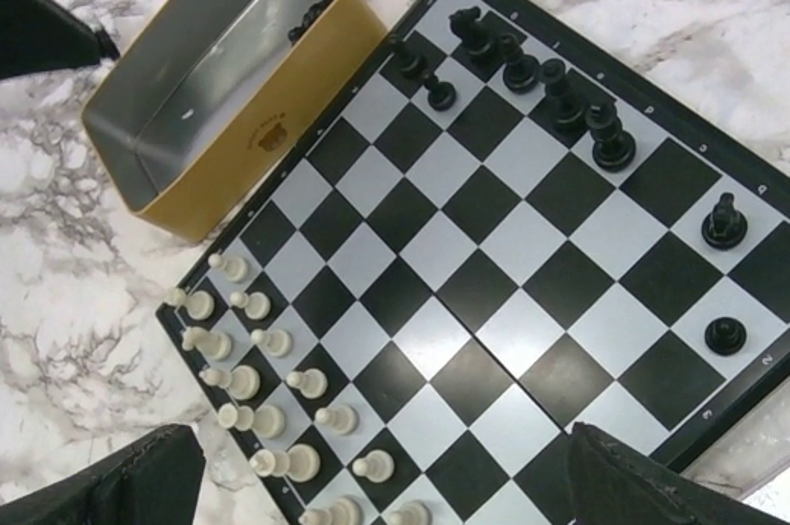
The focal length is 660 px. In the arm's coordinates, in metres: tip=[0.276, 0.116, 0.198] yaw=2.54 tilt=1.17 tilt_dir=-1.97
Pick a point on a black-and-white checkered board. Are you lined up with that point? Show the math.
Black-and-white checkered board: pixel (496, 281)
Where the gripper would land if lowered vertically: (559, 479)
Error right in the image ~ -0.024 m
Error up in the image ~ 0.096 m
Image right, in the arm's axes = (cos(yaw), sin(yaw)) = (cos(2.54), sin(2.54)) = (-0.824, 0.566)
Image up, in the arm's axes = (-sin(yaw), cos(yaw)) = (-0.566, -0.824)
Move = error right * image right + error up * image up = -0.024 * (-0.824, 0.566) + 0.096 * (-0.566, -0.824) = (-0.035, -0.093) m
New position = tip + move = (0.276, 0.116) + (-0.035, -0.093) = (0.241, 0.023) m
Distance to move = sqrt((-0.035)**2 + (-0.093)**2) = 0.099 m
Lined up (within 0.02 m)? 0.099 >= 0.02, so no
